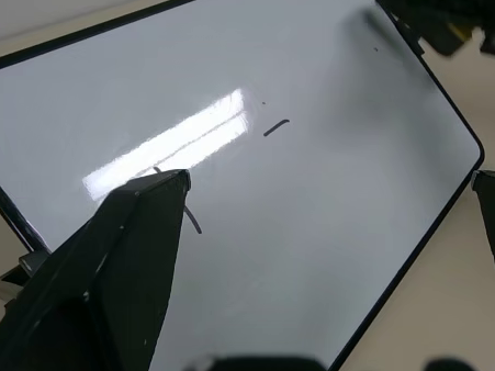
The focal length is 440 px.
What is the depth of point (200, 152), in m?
0.206
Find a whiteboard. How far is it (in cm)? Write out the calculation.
Location: (313, 209)
Edge pixels: (125, 17), (354, 340)
Apparent size = sqrt((354 - 125)^2 + (340 - 17)^2) = 396 px
True size ≈ 19.5 cm
Distance from the camera = focal length * true size / apparent size = 440 * 19.5 / 396 = 21.7 cm
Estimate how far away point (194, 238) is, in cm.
19.1
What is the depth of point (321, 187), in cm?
23.6
